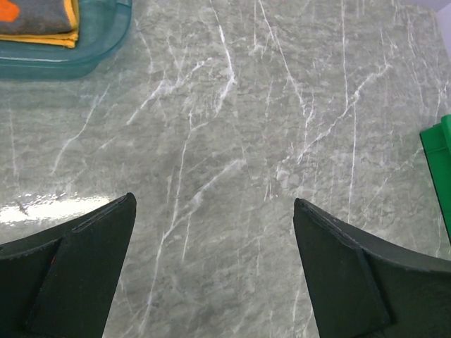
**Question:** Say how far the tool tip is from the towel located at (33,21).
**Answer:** 32.8 centimetres away.

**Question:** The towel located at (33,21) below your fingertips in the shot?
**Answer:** No.

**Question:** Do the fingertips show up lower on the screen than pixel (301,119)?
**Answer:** Yes.

